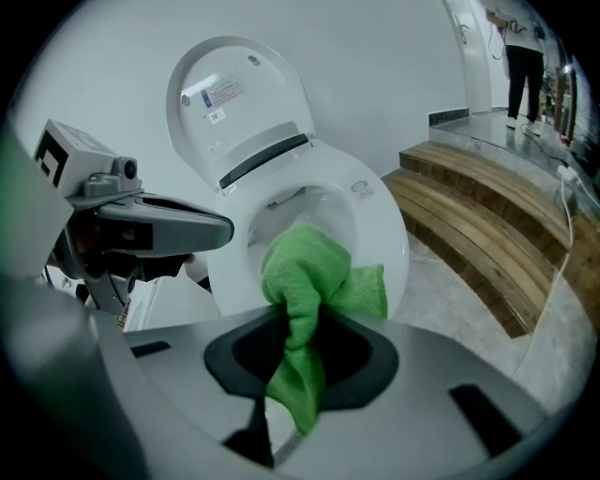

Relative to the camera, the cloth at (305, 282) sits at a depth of 0.097 m.
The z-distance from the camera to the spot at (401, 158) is 0.737 m.
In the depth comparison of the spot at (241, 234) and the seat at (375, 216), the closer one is the seat at (375, 216).
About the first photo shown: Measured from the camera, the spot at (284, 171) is 0.366 m away.
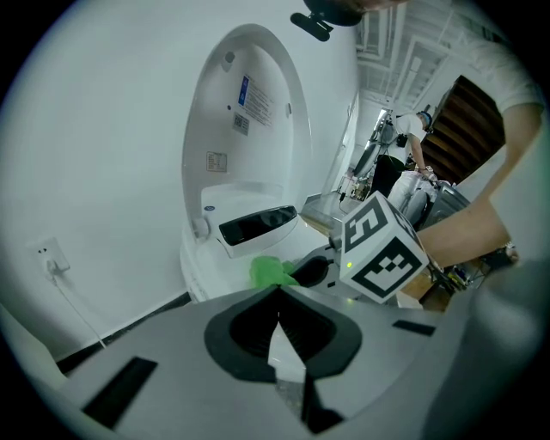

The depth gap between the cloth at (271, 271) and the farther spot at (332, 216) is 1.152 m.
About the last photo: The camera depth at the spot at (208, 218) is 0.219 m.
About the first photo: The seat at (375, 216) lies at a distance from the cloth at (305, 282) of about 0.133 m.
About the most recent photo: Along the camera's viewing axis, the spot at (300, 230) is 0.417 m out.
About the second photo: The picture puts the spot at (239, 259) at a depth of 0.217 m.
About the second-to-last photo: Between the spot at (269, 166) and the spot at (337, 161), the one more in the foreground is the spot at (337, 161).
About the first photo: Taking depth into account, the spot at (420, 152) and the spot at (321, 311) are 1.073 m apart.
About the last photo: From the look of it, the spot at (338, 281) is 0.134 m from the camera.
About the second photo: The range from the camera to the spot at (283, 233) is 0.337 m.
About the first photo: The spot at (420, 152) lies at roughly 0.647 m from the camera.
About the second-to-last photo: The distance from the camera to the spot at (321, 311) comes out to 0.093 m.
